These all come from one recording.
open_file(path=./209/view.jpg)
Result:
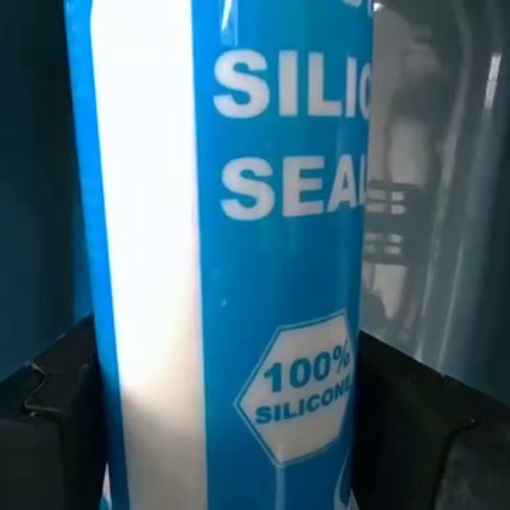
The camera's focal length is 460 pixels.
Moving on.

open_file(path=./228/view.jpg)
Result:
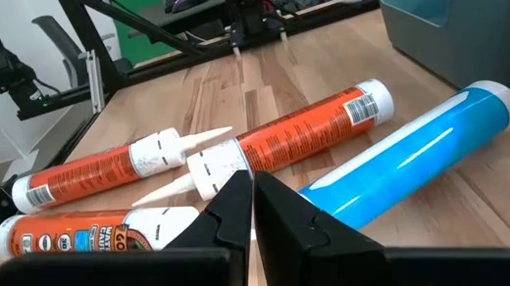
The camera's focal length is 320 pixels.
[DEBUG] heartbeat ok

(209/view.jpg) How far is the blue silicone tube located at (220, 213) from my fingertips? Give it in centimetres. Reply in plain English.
Roughly 5.5 centimetres.
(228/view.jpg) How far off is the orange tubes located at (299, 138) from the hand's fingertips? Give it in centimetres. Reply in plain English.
I'd put it at 22.1 centimetres.
